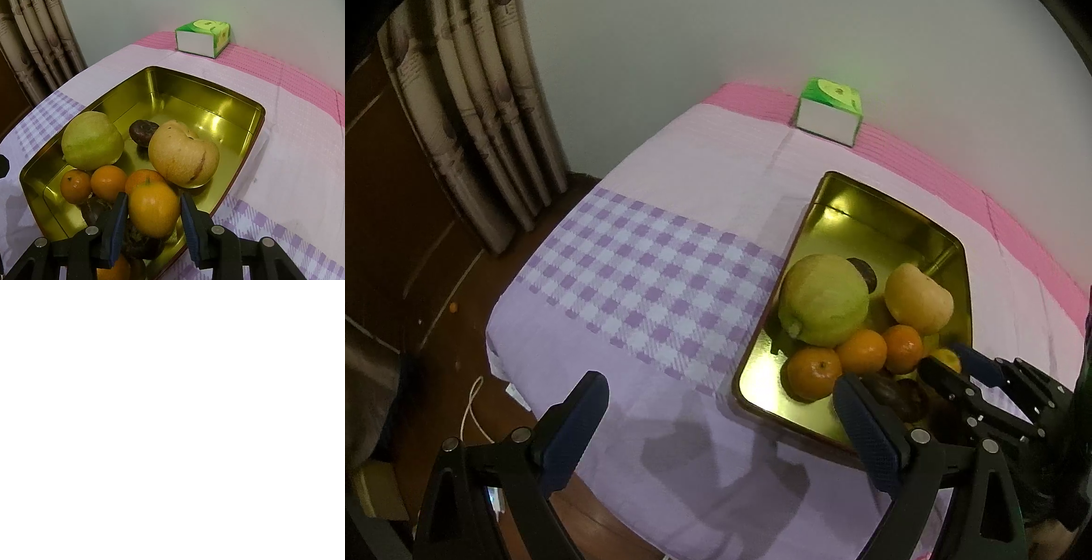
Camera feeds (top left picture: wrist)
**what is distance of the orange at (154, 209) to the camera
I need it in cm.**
~9.6 cm

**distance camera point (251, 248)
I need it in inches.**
~2.6 in

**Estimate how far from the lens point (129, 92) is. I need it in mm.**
~237 mm

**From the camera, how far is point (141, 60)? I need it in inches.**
~14.5 in

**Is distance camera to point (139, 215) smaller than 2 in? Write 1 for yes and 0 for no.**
0

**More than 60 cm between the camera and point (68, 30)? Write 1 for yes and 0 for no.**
1

